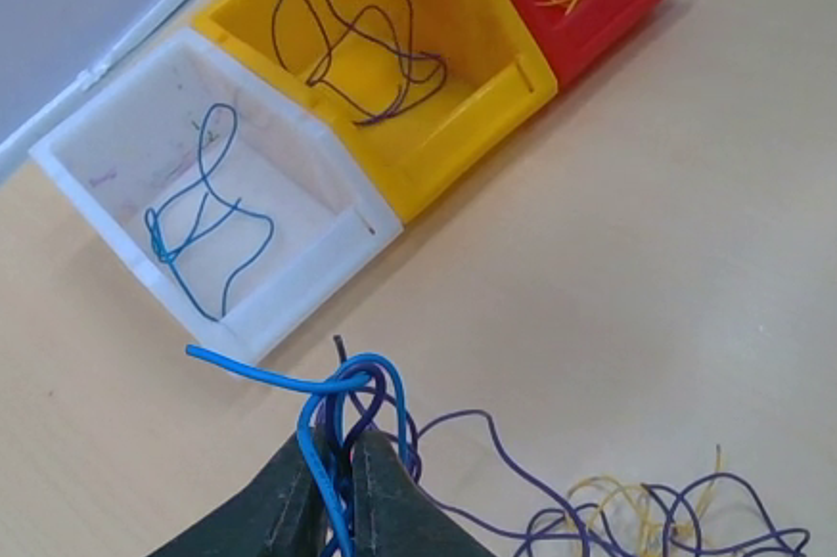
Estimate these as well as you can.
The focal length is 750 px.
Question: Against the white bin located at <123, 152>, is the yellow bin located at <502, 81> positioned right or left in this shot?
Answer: Right

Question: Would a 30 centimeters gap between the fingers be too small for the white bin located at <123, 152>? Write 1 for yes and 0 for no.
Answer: 0

